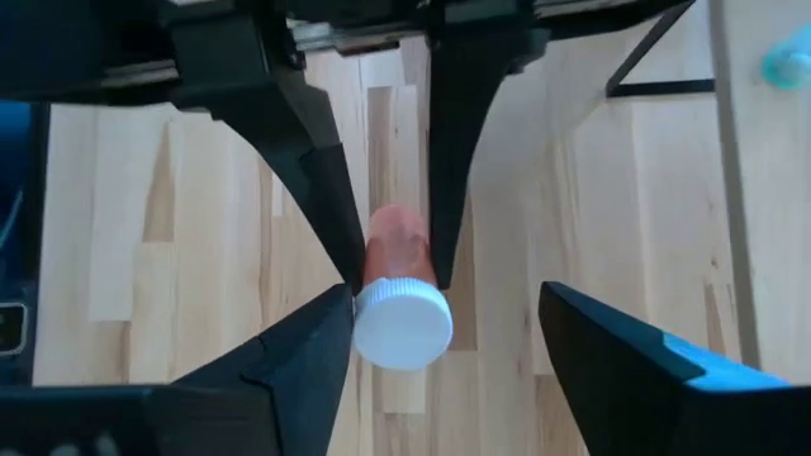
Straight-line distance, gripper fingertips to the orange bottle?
0.6 in.
